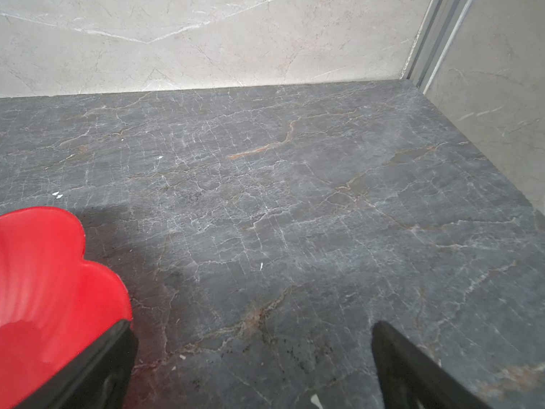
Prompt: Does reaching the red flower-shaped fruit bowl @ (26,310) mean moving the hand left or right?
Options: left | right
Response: left

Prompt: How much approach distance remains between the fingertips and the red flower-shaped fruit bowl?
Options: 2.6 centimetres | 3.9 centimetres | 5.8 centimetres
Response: 5.8 centimetres

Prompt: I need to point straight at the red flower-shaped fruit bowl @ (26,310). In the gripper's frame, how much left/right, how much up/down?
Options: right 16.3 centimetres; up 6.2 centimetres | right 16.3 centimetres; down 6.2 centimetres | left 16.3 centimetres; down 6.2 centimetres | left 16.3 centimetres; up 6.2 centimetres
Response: left 16.3 centimetres; down 6.2 centimetres

